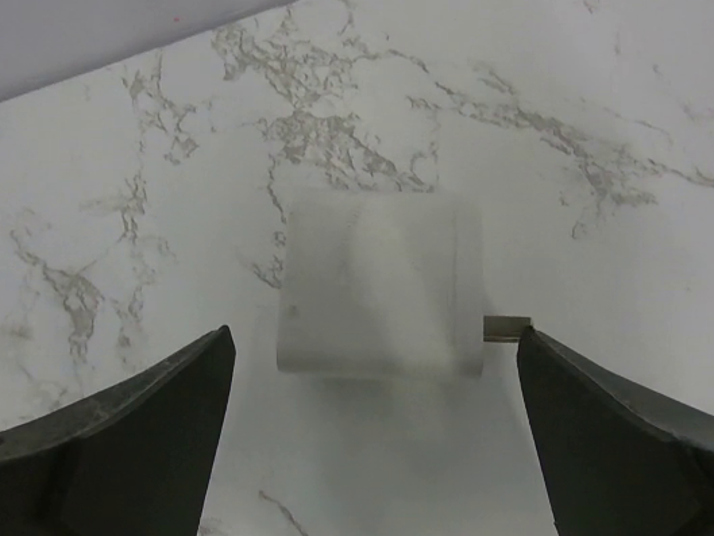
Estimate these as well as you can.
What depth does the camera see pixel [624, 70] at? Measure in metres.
0.19 m
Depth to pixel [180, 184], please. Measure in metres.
0.19 m
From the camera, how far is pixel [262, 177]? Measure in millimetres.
188 mm
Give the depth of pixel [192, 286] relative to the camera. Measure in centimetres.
18 cm
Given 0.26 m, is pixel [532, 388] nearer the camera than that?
yes
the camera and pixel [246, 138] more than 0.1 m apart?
yes
